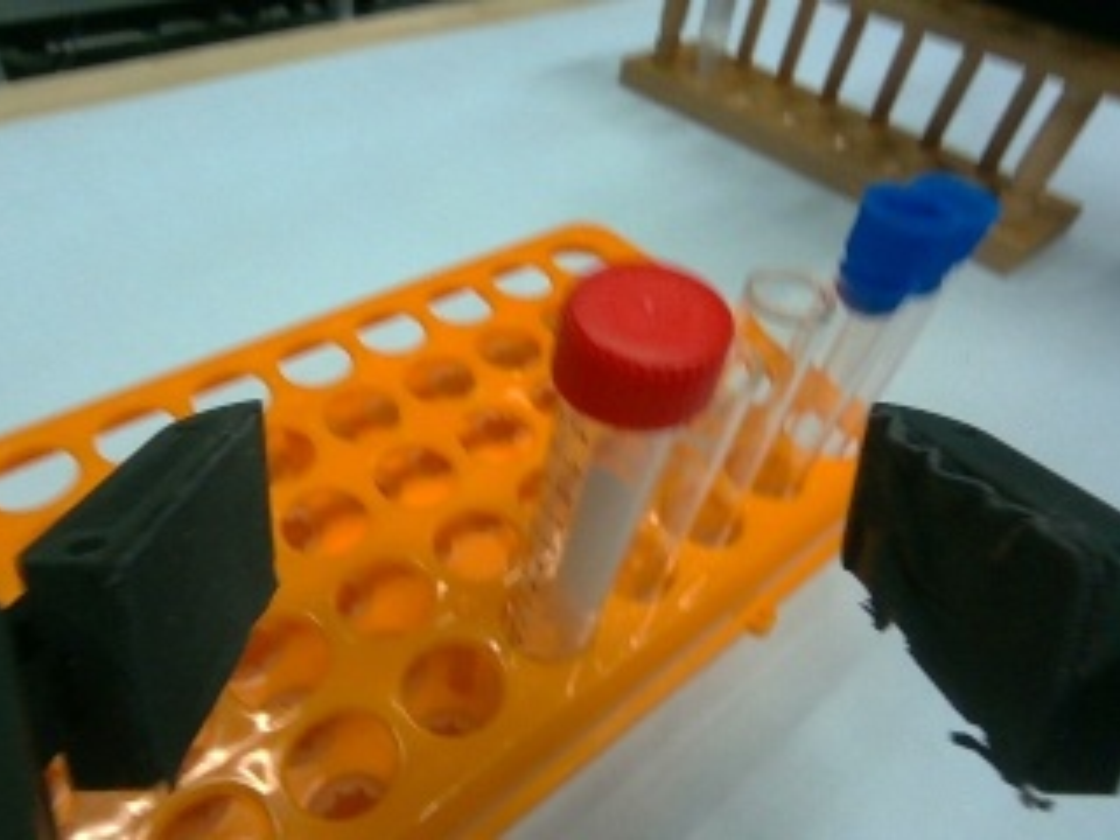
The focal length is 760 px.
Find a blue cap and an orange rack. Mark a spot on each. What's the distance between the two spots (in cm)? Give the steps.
Blue cap: at (904, 225), depth ≈ 12.6 cm
Orange rack: at (390, 729), depth ≈ 12.8 cm
Gap across the image ≈ 12.1 cm
Depth gap = 12.8 − 12.6 = 0.2 cm
Total distance = √(gap across the image² + depth gap²) = √(12.1² + 0.2²) = 12.1 cm
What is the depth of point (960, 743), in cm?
18.4
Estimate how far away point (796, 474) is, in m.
0.17
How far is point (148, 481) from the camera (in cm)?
7.6
